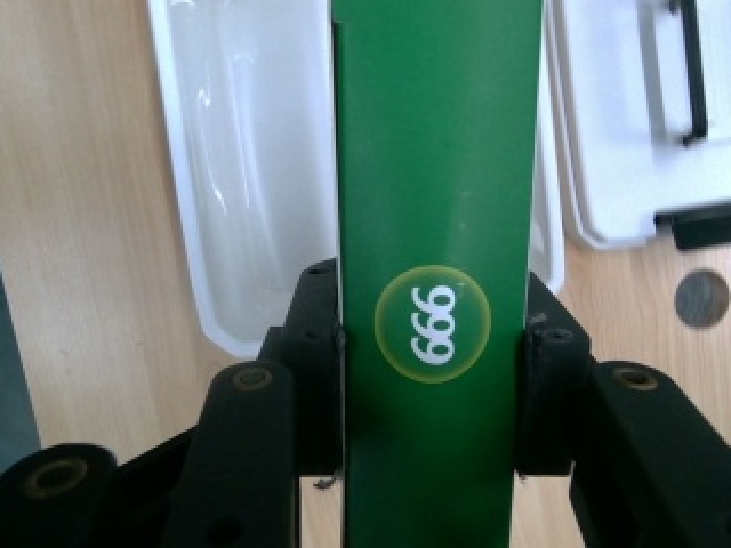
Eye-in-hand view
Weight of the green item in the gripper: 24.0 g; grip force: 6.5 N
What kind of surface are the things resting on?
They are on a light wood-look tabletop.

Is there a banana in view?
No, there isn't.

Depth estimate for point x=158, y=352, please. I need it in mm. Number only.
352

The green box at x=435, y=172 or the spot at x=668, y=115, which one's closer?
green box

Tell me how far it is between the spot at x=668, y=115 and the green box at x=435, y=172. I need it in mm. Number only.
358

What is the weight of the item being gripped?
The gripped item weighs 24.0 g.

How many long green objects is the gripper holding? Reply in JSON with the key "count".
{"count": 1}

What's the range from the camera to point x=174, y=266 (mm)? Number only.
348

